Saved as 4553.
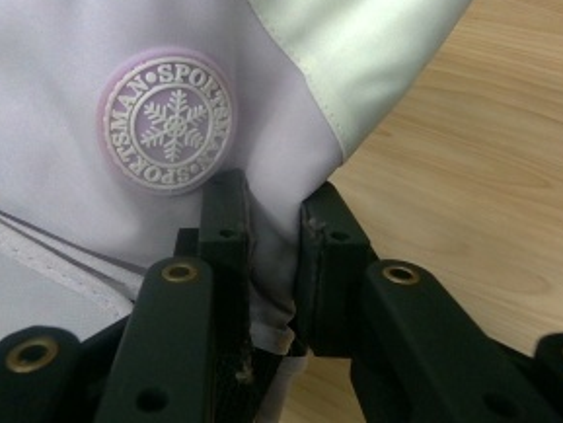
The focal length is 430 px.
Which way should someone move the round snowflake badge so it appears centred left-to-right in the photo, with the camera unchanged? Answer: right
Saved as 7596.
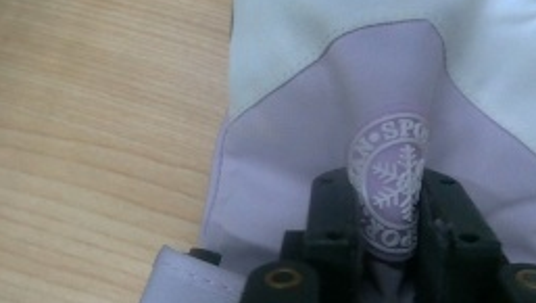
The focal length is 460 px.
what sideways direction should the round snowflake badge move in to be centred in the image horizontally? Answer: left
